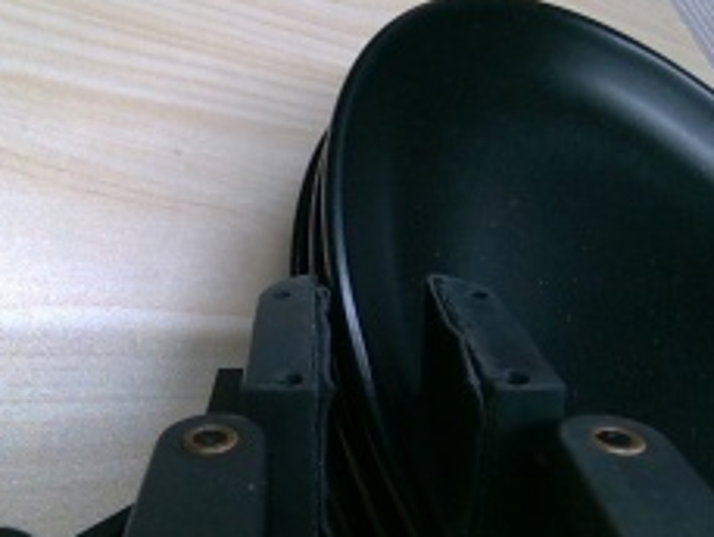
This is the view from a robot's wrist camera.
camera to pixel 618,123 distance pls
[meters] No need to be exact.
0.23 m.

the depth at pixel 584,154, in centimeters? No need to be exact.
22 cm.

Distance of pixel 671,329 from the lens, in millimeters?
203 mm.

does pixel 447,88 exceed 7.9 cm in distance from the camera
Yes.

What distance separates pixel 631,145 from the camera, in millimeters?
228 mm.

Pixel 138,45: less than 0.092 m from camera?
No.

